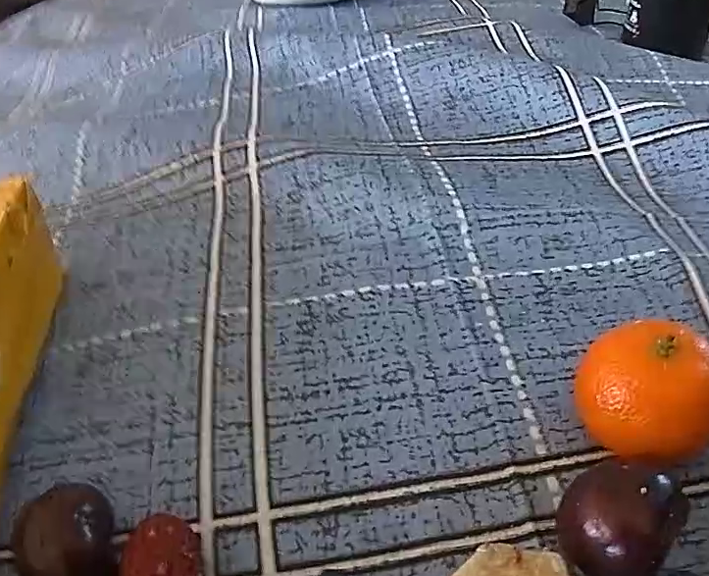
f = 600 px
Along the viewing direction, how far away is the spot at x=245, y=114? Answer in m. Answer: 0.275 m
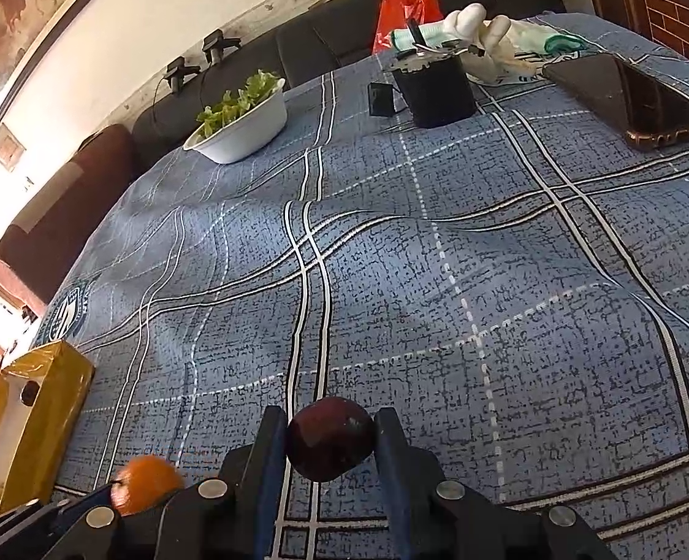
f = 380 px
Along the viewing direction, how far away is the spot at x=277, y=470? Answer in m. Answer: 0.086 m
